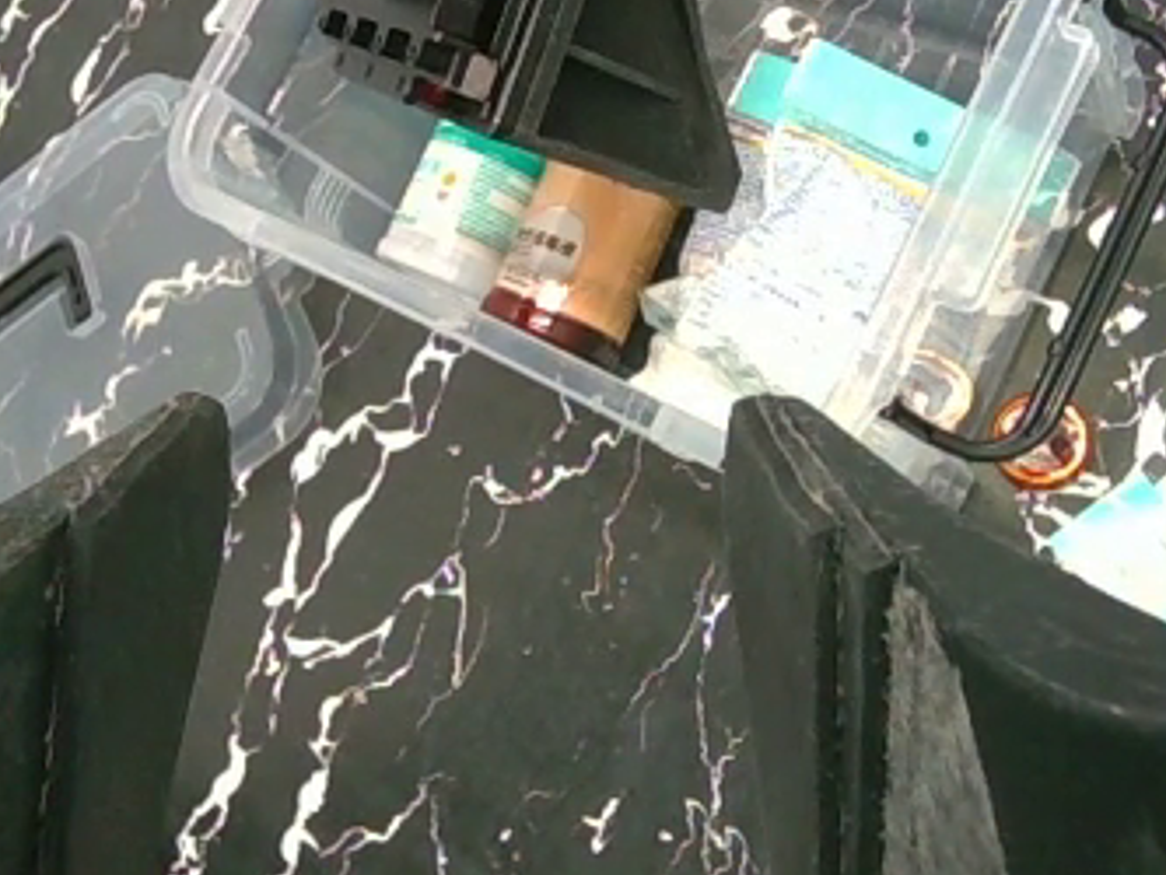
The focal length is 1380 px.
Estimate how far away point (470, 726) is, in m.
0.419
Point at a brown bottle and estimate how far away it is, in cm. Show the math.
Pixel: (590, 243)
Edges: (519, 232), (641, 286)
Span in pixels = sqrt((641 - 519)^2 + (286 - 232)^2) = 133 px
Physical span ≈ 3.9 cm
Distance = focal length * physical span / span in pixels = 1380 * 3.9 / 133 = 40.5 cm
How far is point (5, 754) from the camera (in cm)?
8.3
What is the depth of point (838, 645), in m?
0.098
